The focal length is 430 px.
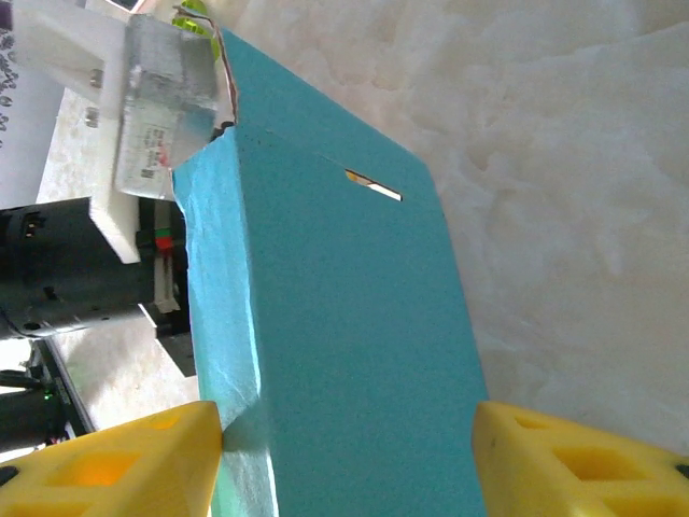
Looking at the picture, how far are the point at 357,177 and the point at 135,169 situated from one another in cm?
6.9

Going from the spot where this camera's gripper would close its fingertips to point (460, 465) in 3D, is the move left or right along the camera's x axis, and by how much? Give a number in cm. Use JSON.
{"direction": "right", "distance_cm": 3.3}

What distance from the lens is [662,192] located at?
0.497ft

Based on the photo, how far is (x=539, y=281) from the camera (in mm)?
175

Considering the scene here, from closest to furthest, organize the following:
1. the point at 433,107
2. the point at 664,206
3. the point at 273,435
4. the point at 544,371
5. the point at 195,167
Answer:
the point at 273,435 → the point at 195,167 → the point at 664,206 → the point at 544,371 → the point at 433,107

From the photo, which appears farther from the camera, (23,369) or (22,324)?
(23,369)

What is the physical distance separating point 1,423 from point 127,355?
0.546 ft

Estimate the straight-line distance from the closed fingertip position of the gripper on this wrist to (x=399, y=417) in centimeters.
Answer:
2.2

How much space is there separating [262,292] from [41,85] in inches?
26.39

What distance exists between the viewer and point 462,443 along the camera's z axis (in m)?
0.130

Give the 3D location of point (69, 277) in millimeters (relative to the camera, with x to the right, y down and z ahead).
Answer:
(-109, 6, 165)

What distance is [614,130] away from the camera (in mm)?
162

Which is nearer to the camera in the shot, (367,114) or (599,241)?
(599,241)

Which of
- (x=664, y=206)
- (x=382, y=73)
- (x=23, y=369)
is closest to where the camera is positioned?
(x=664, y=206)

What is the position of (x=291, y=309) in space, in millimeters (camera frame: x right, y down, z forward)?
(-12, 10, 93)

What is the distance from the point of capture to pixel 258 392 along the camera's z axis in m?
0.082

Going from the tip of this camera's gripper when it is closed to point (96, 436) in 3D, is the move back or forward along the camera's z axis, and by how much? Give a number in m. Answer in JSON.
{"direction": "back", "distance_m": 0.021}

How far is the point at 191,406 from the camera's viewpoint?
0.086 metres

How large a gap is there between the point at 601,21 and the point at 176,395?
353 millimetres

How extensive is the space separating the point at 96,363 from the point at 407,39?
0.416 m

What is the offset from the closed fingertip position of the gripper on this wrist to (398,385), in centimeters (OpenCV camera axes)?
(1.4, -0.2, 2.1)

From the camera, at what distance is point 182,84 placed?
0.115 meters

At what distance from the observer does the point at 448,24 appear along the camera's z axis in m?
0.208

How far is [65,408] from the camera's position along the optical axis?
454mm

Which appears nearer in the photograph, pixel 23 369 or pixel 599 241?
pixel 599 241

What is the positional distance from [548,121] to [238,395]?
16.5cm

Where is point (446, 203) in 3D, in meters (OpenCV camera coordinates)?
(0.049, -0.029, 0.203)
